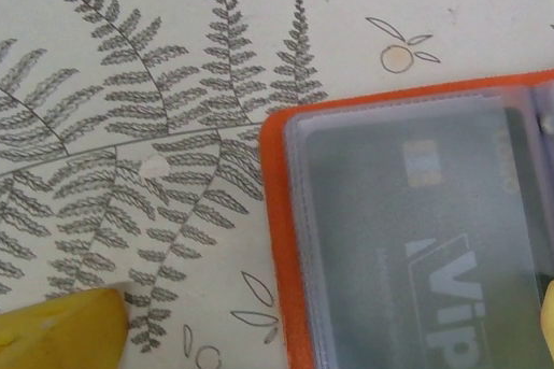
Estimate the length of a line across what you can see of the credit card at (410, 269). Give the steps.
Actual size: about 5.3 cm
Edges: (323, 278), (550, 256)
Size in the image = sqrt((550 - 323)^2 + (278 - 256)^2) = 228 px
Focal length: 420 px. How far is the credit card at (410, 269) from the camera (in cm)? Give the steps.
Depth = focal length * actual size / size in the image = 420 * 5.3 / 228 = 9.8 cm
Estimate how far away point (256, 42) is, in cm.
11.0
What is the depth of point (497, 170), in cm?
9.9
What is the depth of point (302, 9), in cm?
11.3
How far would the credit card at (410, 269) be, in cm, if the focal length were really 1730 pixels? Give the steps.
Depth = focal length * actual size / size in the image = 1730 * 5.3 / 228 = 40.2 cm
